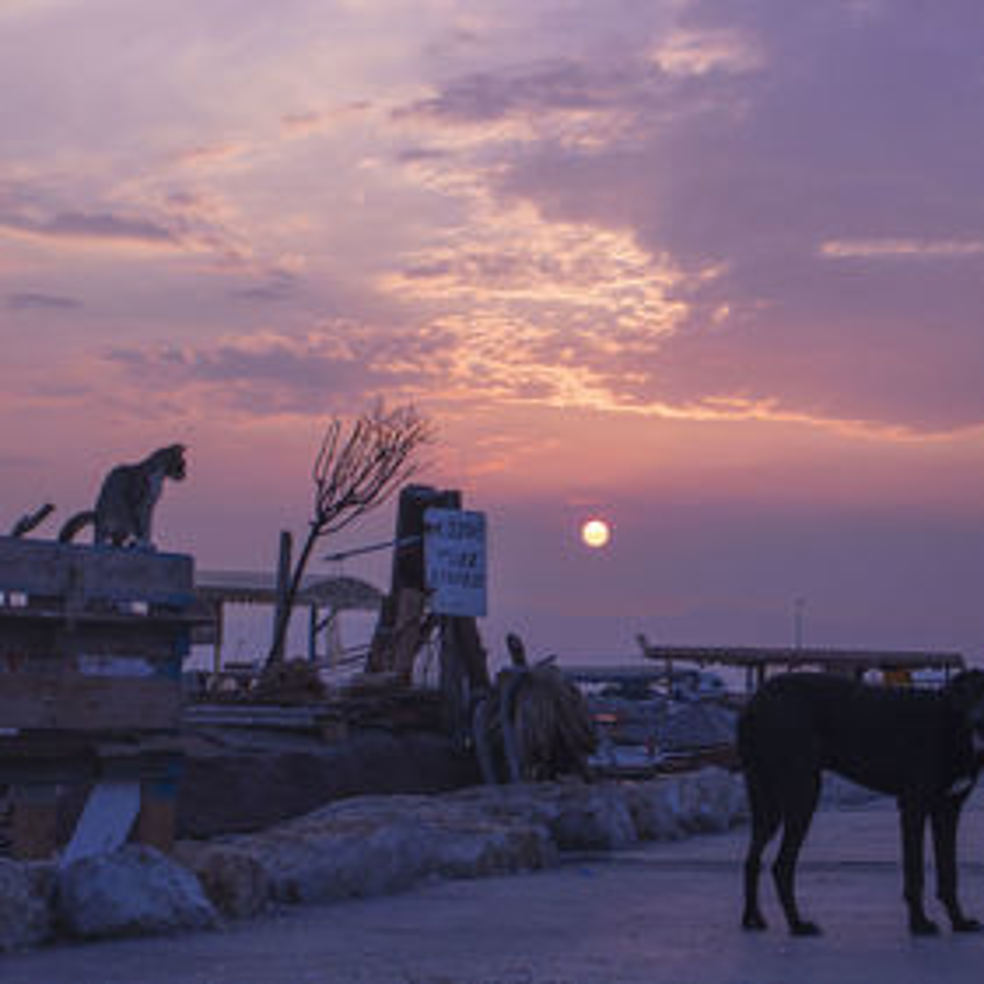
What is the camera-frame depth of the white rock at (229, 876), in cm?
613.1
